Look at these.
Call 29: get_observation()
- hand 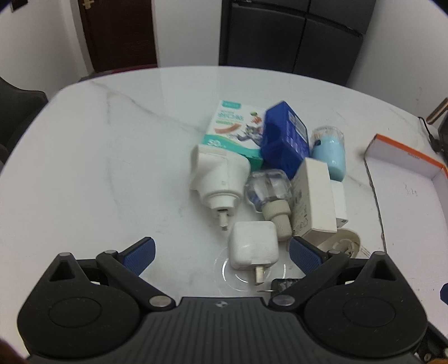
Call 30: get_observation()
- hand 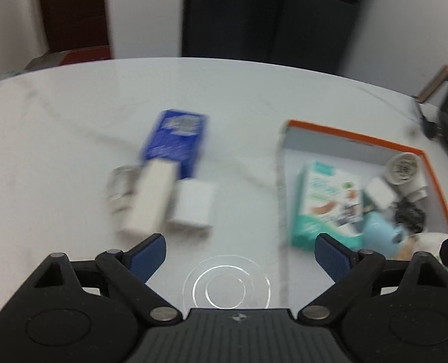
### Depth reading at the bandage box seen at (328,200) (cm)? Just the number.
26.0

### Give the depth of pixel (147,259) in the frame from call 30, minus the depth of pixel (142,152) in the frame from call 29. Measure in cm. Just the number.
-14.1

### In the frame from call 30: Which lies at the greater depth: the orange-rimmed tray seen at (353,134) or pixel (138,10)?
pixel (138,10)

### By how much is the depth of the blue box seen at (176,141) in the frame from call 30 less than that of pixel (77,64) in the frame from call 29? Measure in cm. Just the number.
116.9

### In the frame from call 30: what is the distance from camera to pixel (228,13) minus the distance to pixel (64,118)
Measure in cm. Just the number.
67.1

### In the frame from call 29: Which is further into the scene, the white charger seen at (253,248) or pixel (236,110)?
pixel (236,110)

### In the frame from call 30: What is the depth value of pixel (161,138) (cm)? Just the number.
29.2

